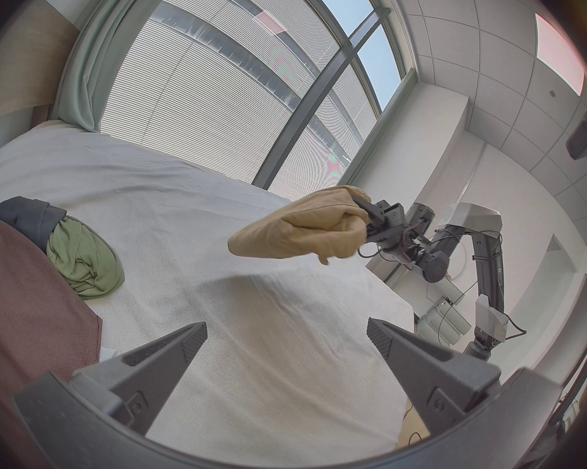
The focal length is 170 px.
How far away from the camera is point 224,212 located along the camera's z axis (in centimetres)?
59.0

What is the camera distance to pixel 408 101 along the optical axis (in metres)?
1.72

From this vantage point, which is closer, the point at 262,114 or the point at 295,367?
the point at 295,367

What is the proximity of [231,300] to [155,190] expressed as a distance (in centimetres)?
41.6

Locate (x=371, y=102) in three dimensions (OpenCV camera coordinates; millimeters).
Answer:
(1021, -1695, 1770)

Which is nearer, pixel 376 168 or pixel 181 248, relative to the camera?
pixel 181 248

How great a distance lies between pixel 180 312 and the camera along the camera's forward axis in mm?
210

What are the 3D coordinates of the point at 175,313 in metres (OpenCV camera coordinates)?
(-0.172, 0.116, 0.204)

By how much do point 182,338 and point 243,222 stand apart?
0.57 m

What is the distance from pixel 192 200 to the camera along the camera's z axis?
527 millimetres

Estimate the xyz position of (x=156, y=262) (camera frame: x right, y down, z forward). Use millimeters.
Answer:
(-243, 49, 249)

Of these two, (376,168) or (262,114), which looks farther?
(376,168)

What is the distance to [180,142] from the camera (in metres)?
0.91

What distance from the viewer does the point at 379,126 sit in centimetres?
180.3

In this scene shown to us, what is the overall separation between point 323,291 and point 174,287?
40.8 centimetres

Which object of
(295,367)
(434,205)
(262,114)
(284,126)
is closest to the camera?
(295,367)

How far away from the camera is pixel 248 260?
0.43 metres

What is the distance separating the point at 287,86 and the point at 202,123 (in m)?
0.76

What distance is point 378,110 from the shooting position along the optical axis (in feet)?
6.12

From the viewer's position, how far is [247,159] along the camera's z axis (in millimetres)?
1344

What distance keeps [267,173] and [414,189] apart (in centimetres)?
165.1

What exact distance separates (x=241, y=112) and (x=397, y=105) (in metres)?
2.02

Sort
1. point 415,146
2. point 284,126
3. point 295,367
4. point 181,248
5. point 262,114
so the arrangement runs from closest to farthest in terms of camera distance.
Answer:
1. point 295,367
2. point 181,248
3. point 262,114
4. point 284,126
5. point 415,146
